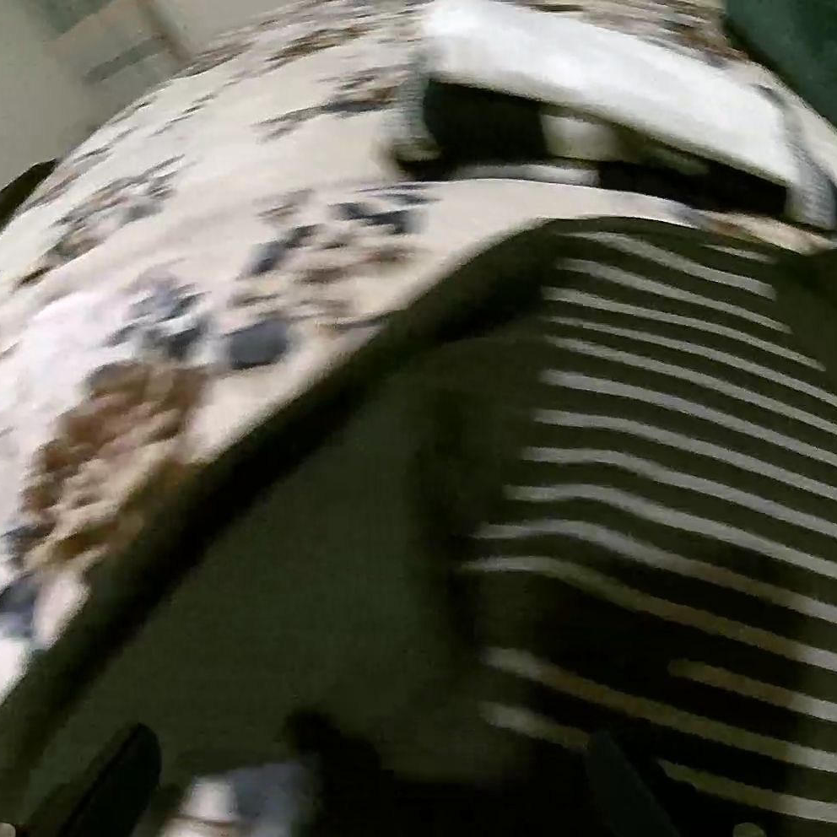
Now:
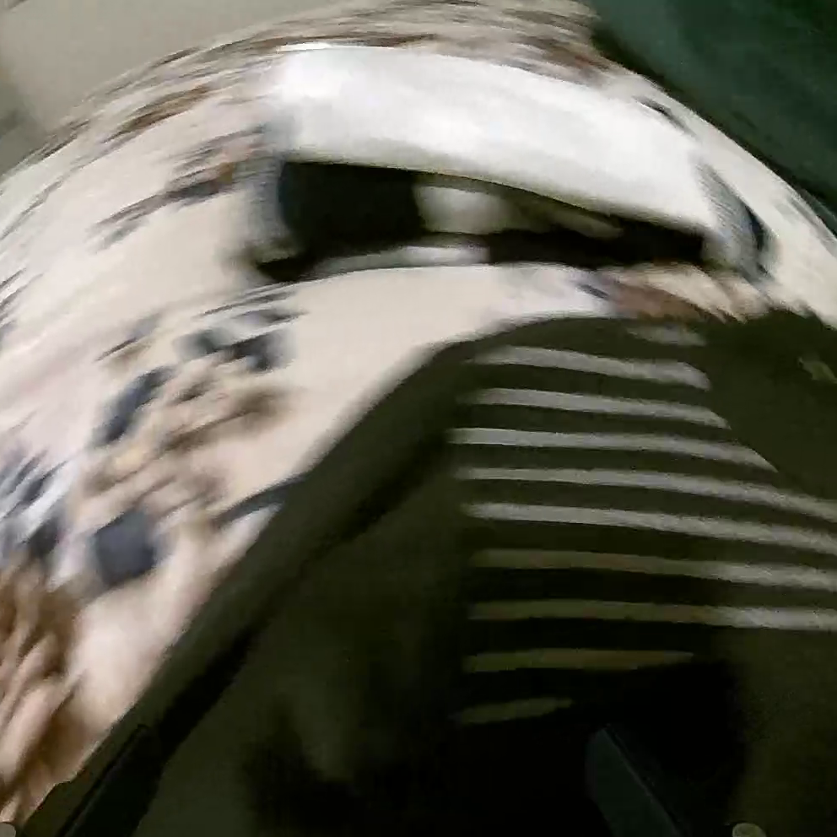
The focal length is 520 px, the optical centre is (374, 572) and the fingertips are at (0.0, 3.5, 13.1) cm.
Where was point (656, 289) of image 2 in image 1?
[737, 225]
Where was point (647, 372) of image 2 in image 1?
[719, 277]
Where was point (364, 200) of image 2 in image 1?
[495, 120]
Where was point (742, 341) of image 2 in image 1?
[808, 271]
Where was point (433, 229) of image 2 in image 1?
[553, 154]
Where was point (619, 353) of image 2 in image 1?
[695, 257]
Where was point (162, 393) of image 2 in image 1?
[310, 242]
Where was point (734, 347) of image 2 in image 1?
[801, 275]
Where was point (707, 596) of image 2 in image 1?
[750, 450]
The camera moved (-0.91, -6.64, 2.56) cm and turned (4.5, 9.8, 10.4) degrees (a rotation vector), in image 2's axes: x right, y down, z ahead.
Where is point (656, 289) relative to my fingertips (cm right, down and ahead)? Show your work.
In image 1: (737, 225)
Lens distortion: too large to triangulate
Depth by eye ≈ 20.8 cm
Right of the camera ≈ 14.4 cm
Down from the camera ≈ -14.5 cm
From the fingertips = (right, down, depth) - fingertips = (14.4, -14.5, 20.8) - (0.0, 3.5, 13.1) = (14.4, -18.0, 7.7) cm
Between the fingers? no
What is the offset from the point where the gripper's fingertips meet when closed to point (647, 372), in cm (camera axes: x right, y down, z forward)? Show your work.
In image 1: (719, 277)
Lens distortion: too large to triangulate
Depth by eye ≈ 18.0 cm
Right of the camera ≈ 11.2 cm
Down from the camera ≈ -8.2 cm
From the fingertips = (right, down, depth) - fingertips = (11.2, -8.2, 18.0) - (0.0, 3.5, 13.1) = (11.2, -11.7, 4.9) cm
Between the fingers? no
